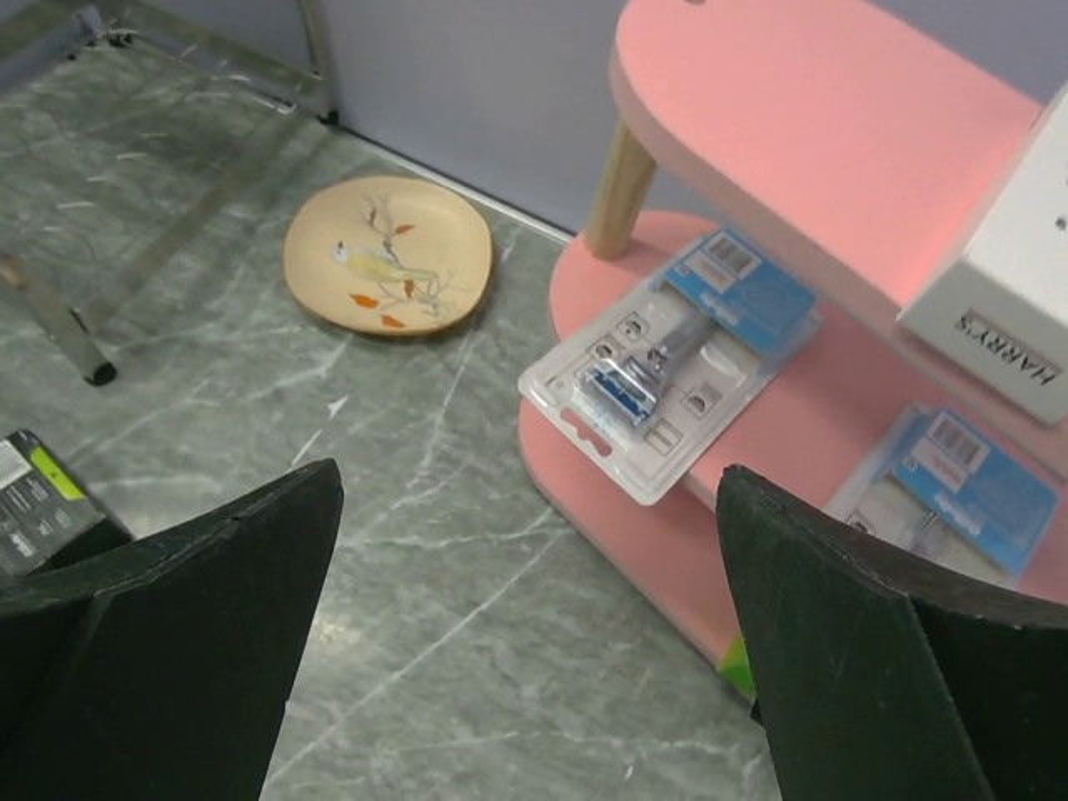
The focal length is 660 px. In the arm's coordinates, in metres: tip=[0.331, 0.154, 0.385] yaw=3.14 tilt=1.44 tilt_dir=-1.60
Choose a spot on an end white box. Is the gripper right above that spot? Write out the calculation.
End white box: pixel (992, 309)
Going straight down, the gripper lands at: (463, 702)
Error right in the image ≈ 0.137 m
Error up in the image ≈ 0.061 m
Image right, in the arm's axes = (cos(yaw), sin(yaw)) = (cos(3.14), sin(3.14)) = (-1.000, 0.002)
Image up, in the arm's axes = (-sin(yaw), cos(yaw)) = (-0.002, -1.000)
Move = error right × image right + error up × image up = 0.137 × (-1.000, 0.002) + 0.061 × (-0.002, -1.000) = (-0.137, -0.061) m
New position = tip + move = (0.331, 0.154) + (-0.137, -0.061) = (0.194, 0.093) m
Distance to move = √((-0.137)² + (-0.061)²) = 0.150 m
Lined up (within 0.02 m)? 0.150 ≥ 0.02, so no
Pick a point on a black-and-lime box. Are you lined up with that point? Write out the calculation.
Black-and-lime box: pixel (54, 524)
Going straight down, the gripper lands at: (463, 702)
Error right in the image ≈ -0.278 m
Error up in the image ≈ 0.093 m
Image right, in the arm's axes = (cos(yaw), sin(yaw)) = (cos(3.14), sin(3.14)) = (-1.000, 0.002)
Image up, in the arm's axes = (-sin(yaw), cos(yaw)) = (-0.002, -1.000)
Move = error right × image right + error up × image up = -0.278 × (-1.000, 0.002) + 0.093 × (-0.002, -1.000) = (0.278, -0.094) m
New position = tip + move = (0.331, 0.154) + (0.278, -0.094) = (0.609, 0.060) m
Distance to move = √(0.278² + (-0.094)²) = 0.293 m
Lined up (within 0.02 m)? 0.293 ≥ 0.02, so no
